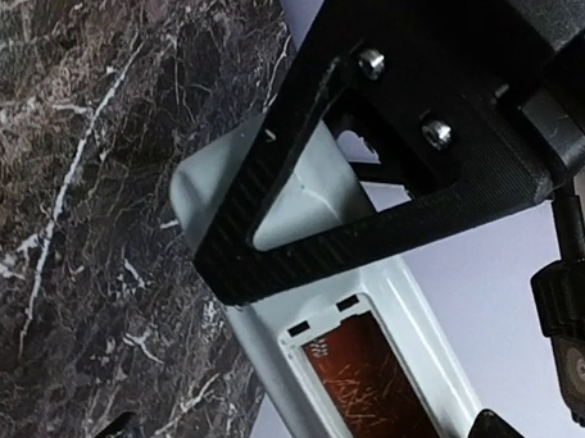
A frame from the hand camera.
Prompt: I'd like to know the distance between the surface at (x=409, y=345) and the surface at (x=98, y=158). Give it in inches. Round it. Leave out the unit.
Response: 12

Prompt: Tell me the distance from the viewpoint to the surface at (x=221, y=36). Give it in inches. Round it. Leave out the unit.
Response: 18

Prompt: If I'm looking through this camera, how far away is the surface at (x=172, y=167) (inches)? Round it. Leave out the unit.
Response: 17

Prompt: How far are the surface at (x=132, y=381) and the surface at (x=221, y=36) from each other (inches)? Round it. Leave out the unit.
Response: 15

